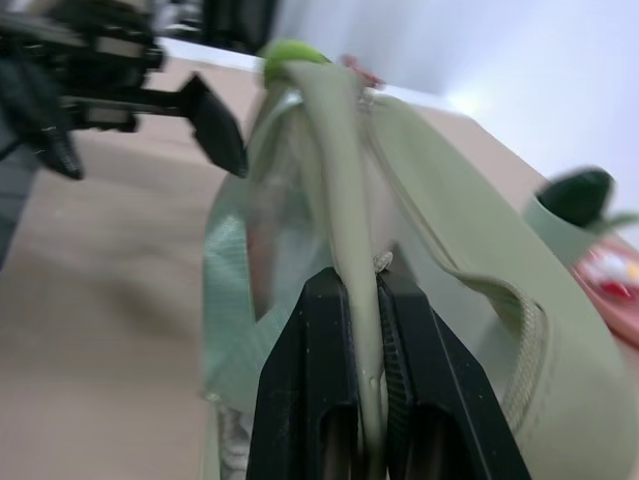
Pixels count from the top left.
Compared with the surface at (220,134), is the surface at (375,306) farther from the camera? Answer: no
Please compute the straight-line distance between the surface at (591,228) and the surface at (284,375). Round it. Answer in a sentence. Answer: A straight line from the surface at (591,228) to the surface at (284,375) would be 16 inches long.
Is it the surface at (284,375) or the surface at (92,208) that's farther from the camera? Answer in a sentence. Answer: Of the surface at (284,375) and the surface at (92,208), the one sitting further away is the surface at (92,208).
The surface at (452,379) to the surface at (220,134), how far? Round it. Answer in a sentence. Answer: The surface at (452,379) and the surface at (220,134) are 7 inches apart.
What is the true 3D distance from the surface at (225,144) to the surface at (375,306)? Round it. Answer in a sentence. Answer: The distance separating the surface at (225,144) and the surface at (375,306) is roughly 6 inches.
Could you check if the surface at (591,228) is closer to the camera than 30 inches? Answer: yes
